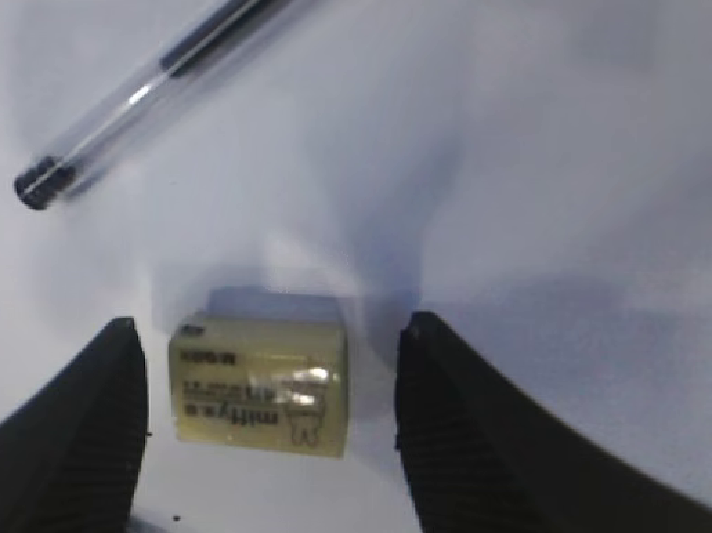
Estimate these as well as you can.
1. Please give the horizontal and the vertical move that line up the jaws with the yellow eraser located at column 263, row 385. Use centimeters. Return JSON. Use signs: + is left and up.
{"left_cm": 0.1, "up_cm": -0.8}
